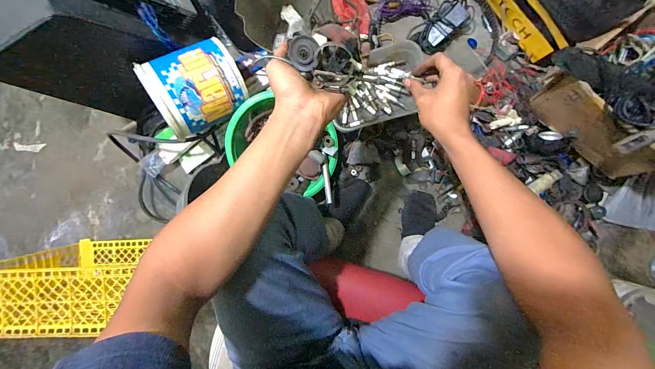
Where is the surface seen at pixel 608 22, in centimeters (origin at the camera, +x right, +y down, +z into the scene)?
(53.1, -30.5, 55.3)

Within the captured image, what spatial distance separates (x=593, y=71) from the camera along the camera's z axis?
21.63 inches

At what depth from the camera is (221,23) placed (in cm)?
60.4

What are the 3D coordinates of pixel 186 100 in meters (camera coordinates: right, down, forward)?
(-0.297, -0.177, 0.620)

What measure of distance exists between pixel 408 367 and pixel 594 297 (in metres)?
0.287

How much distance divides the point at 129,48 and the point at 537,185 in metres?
1.044

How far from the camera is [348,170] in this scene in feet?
2.648

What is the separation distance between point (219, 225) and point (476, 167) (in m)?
0.317

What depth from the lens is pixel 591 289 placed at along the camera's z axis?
0.266 metres

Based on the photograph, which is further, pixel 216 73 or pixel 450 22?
pixel 450 22

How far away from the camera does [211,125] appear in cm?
76.1

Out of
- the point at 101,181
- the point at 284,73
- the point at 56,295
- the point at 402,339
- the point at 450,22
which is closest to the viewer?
the point at 284,73

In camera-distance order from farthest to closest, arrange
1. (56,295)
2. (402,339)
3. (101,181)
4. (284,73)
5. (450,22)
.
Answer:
(101,181) > (450,22) > (56,295) > (402,339) > (284,73)

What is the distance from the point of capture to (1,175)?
0.850 metres

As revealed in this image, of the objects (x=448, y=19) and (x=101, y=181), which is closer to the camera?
(x=448, y=19)

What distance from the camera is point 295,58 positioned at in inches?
14.01

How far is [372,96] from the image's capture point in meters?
0.746

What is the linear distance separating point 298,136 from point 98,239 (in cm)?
85.5

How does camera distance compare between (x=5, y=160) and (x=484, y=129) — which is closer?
(x=484, y=129)

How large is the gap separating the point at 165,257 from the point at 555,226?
0.399 m

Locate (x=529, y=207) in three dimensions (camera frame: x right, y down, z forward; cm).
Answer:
(22.2, 2.5, 32.1)

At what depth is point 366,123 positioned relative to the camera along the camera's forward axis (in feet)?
2.409

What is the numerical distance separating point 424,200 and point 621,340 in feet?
1.924
